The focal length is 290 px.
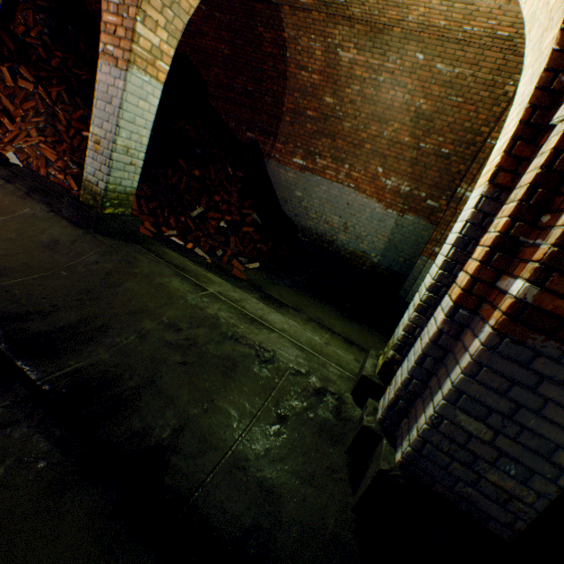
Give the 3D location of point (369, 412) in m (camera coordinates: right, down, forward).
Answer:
(0.66, 0.98, 2.16)

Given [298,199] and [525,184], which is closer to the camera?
[525,184]

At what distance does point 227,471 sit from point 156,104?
3.89 metres

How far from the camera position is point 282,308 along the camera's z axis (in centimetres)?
450

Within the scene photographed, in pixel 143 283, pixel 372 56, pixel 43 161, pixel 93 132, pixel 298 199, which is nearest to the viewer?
pixel 143 283

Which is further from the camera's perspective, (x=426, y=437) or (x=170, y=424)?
(x=170, y=424)

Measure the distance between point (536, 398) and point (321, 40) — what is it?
689 centimetres

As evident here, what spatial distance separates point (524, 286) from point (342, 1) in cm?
547

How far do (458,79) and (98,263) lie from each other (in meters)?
6.35

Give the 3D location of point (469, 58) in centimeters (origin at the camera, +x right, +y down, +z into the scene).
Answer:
(303, -361, 466)

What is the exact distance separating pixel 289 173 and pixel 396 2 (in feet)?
13.0

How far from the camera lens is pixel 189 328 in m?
2.65

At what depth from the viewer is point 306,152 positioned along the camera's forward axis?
7.34 meters

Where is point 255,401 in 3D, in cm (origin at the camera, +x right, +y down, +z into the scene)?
(-21, 94, 226)

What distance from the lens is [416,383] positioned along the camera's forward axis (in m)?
1.93

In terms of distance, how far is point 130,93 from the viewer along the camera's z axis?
3.14 metres

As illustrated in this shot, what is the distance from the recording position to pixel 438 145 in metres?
5.96

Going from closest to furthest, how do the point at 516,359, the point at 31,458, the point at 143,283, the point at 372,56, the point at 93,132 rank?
the point at 516,359 → the point at 31,458 → the point at 143,283 → the point at 93,132 → the point at 372,56

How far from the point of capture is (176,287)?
118 inches

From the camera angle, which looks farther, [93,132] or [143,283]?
[93,132]

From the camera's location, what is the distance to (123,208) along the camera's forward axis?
3740mm

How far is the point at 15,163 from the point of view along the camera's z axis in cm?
479

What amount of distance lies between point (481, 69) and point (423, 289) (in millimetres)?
4760
